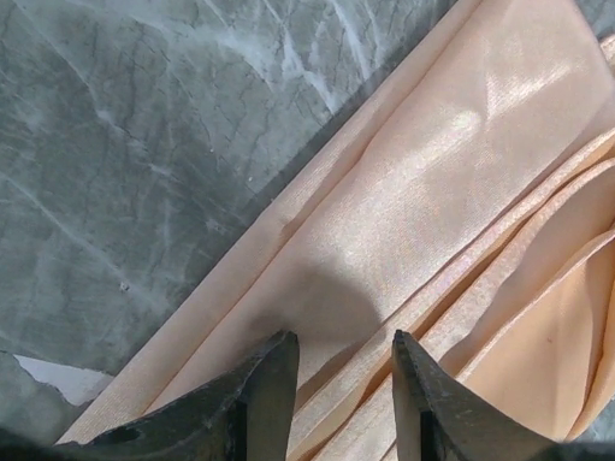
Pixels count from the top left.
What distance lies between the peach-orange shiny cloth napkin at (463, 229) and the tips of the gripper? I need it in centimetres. 5.0
